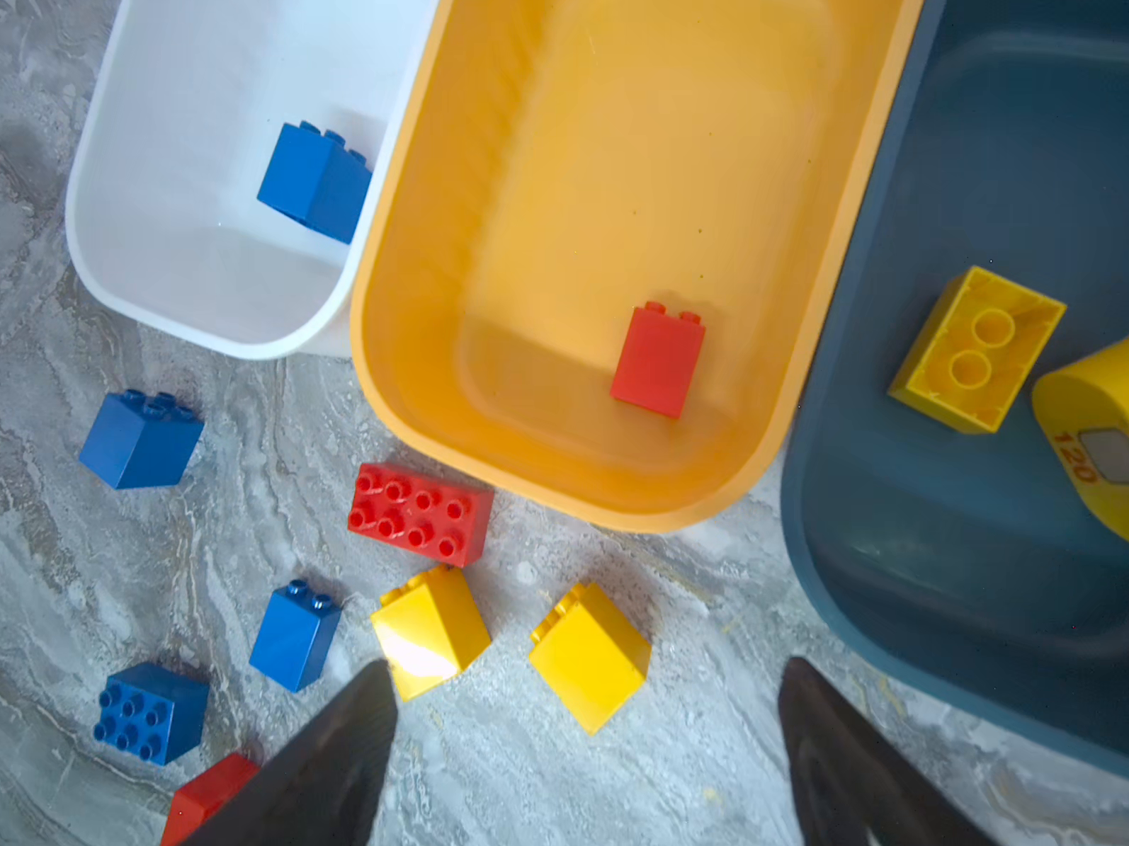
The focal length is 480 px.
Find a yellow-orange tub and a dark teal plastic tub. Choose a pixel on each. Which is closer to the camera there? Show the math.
Yellow-orange tub: pixel (637, 149), depth ≈ 22.6 cm
Dark teal plastic tub: pixel (1067, 166), depth ≈ 18.7 cm
Compare the depths: 18.7 < 22.6
Closer: dark teal plastic tub
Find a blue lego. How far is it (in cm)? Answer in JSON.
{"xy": [146, 432], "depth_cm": 25.0}
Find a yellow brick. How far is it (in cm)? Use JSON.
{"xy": [430, 626], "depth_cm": 20.6}
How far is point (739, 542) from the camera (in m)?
0.210
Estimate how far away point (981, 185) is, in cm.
19.3
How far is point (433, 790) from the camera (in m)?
0.234
